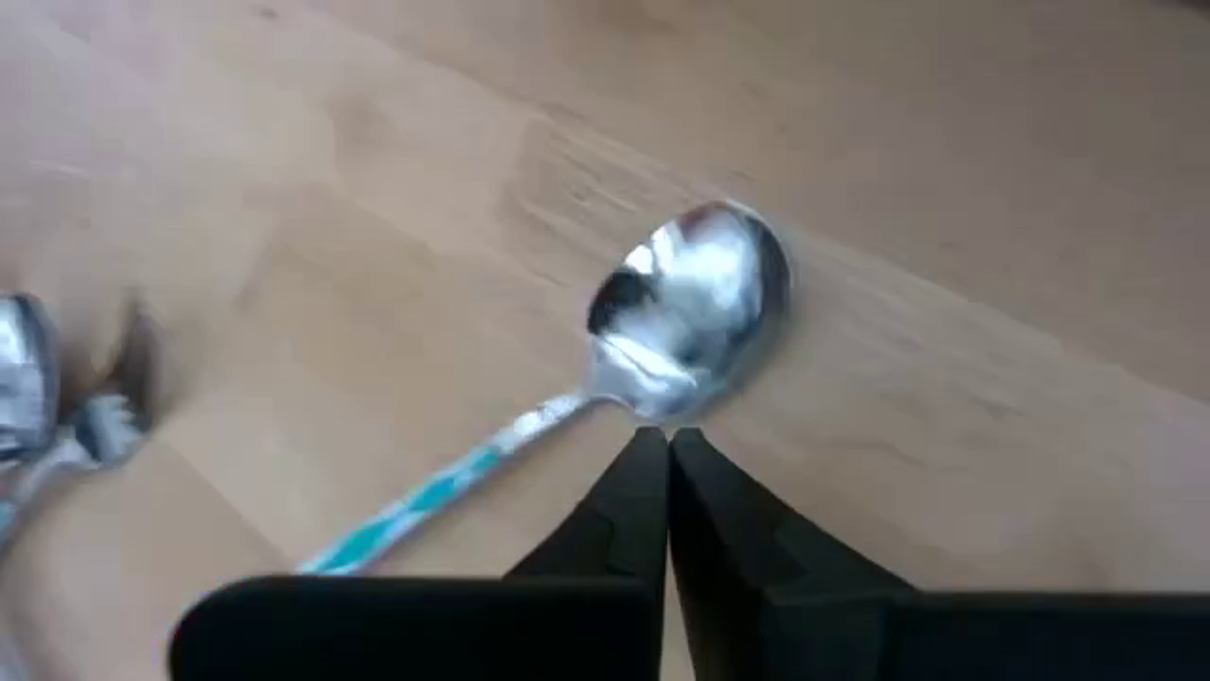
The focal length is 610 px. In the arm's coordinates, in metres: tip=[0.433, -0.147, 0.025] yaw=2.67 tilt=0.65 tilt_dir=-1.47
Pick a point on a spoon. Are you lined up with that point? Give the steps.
Spoon: at (651, 341)
Spot straight below the gripper: (708, 448)
Error right in the image ≈ -0.010 m
Error up in the image ≈ 0.024 m
Image right, in the arm's axes = (cos(yaw), sin(yaw)) = (cos(2.67), sin(2.67)) = (-0.891, 0.454)
Image up, in the arm's axes = (-sin(yaw), cos(yaw)) = (-0.454, -0.891)
Move = error right × image right + error up × image up = -0.010 × (-0.891, 0.454) + 0.024 × (-0.454, -0.891) = (-0.002, -0.026) m
New position = tip + move = (0.433, -0.147) + (-0.002, -0.026) = (0.431, -0.173) m
Length of the move = √((-0.002)² + (-0.026)²) = 0.026 m
Lined up (within 0.02 m)? 0.026 ≥ 0.02, so no
